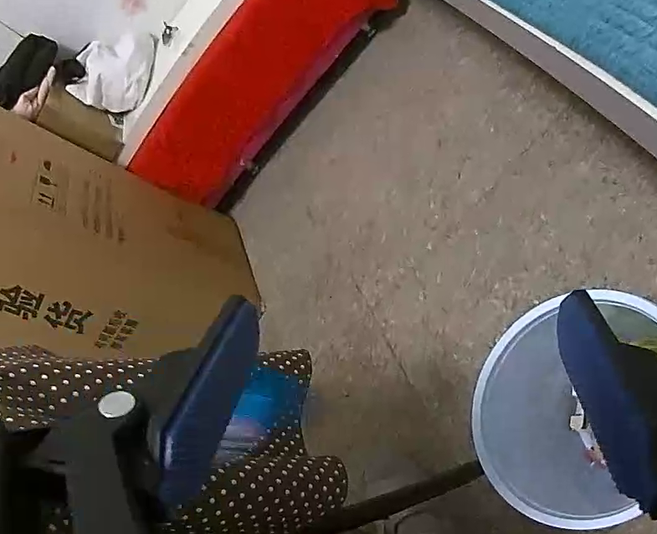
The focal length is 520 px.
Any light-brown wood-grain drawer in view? no
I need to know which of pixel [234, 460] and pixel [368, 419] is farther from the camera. pixel [368, 419]
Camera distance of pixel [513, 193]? 86.2cm
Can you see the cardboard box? yes
